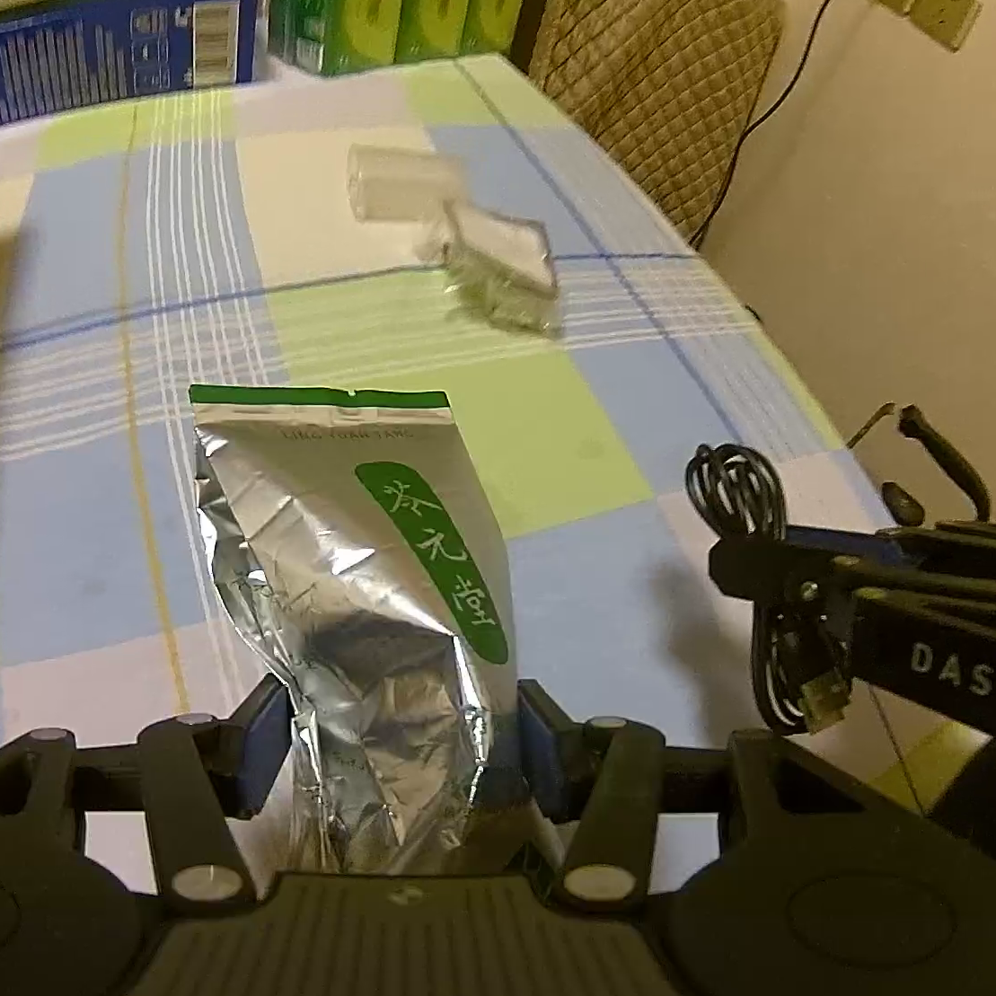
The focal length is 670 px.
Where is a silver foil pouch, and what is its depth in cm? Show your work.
Pixel: (349, 525)
Opposite edges: (243, 635), (511, 612)
Apparent size = sqrt((511 - 243)**2 + (635 - 612)**2) = 269 px
True size ~ 6.0 cm
Distance from the camera = focal length * true size / apparent size = 670 * 6.0 / 269 = 14.9 cm
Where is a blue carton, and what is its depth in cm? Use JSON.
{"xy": [130, 43], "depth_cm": 37.8}
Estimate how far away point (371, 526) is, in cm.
14.7
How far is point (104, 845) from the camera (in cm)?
19.4
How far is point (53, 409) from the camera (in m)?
0.279
